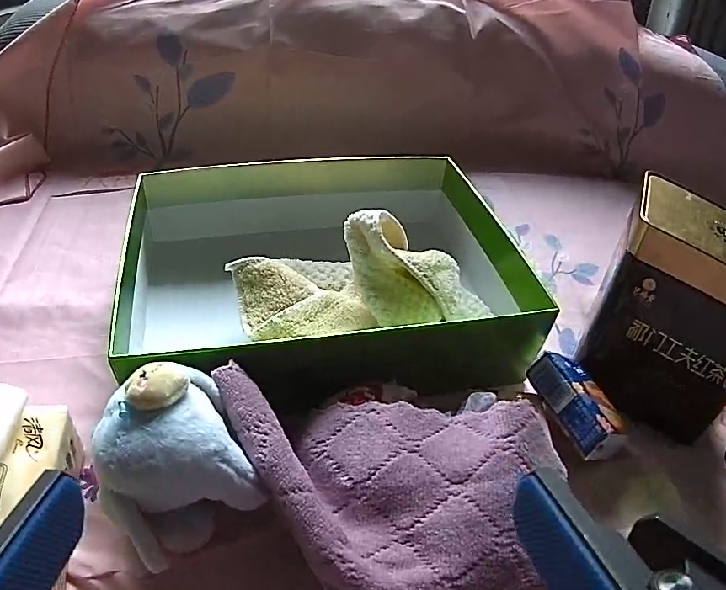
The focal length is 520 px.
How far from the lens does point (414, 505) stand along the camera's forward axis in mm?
219

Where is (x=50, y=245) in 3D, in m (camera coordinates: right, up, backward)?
(-0.284, 0.050, -0.410)

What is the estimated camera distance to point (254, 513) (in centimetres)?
26.3

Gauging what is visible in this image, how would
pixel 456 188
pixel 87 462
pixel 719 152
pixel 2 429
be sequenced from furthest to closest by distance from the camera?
pixel 719 152
pixel 456 188
pixel 87 462
pixel 2 429

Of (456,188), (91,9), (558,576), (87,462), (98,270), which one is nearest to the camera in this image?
(558,576)

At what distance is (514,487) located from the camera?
0.22 m

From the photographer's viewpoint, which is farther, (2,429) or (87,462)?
(87,462)

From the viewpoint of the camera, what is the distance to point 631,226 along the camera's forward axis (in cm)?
30.6

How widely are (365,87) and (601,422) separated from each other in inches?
17.68

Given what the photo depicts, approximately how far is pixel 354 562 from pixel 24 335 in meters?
0.30

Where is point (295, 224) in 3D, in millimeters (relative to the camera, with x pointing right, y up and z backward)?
(-60, 64, -456)

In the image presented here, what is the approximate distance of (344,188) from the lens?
443mm

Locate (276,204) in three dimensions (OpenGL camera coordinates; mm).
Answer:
(-73, 78, -437)

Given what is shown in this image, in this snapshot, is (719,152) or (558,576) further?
(719,152)

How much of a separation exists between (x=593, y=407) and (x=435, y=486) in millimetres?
128

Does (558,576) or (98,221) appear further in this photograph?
(98,221)

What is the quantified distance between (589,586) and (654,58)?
765 millimetres

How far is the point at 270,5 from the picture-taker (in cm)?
53.0

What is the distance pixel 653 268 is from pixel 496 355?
117 millimetres

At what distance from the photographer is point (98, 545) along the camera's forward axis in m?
0.23

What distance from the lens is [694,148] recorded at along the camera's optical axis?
64.2cm

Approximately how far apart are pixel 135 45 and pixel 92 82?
68 mm

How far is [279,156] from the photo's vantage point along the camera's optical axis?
1.944ft
